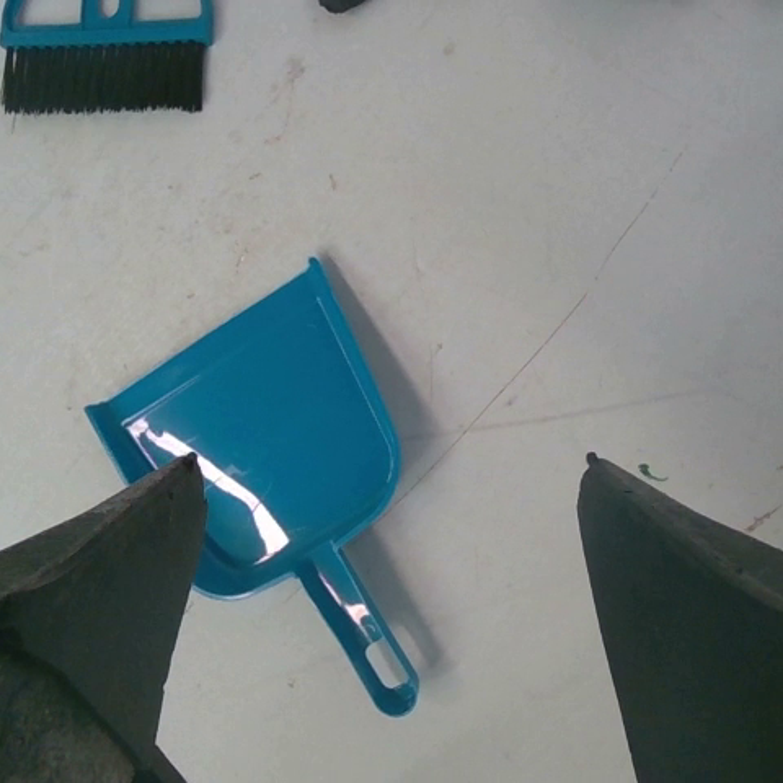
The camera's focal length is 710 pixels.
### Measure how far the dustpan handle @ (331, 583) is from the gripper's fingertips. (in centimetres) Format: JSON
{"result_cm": 17.3}

